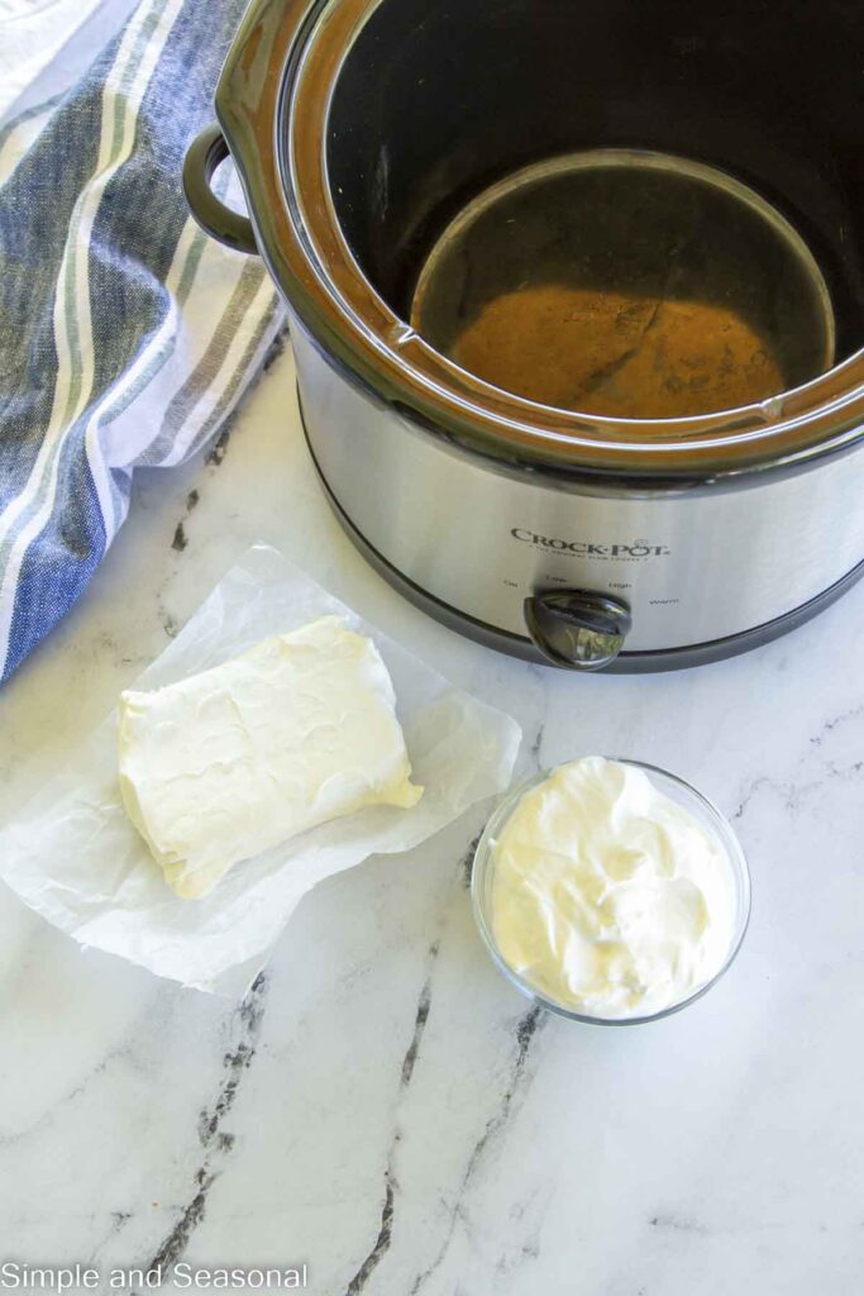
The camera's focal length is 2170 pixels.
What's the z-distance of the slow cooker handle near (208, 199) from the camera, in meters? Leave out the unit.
0.768
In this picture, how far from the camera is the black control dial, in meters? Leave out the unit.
0.779
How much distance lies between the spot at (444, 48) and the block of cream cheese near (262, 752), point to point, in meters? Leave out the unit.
0.280
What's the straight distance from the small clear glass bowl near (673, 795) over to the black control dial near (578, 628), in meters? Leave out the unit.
0.087
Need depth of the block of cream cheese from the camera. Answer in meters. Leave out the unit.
0.815
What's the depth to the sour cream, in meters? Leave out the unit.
0.775
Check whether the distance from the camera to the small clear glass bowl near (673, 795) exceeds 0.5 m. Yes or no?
yes
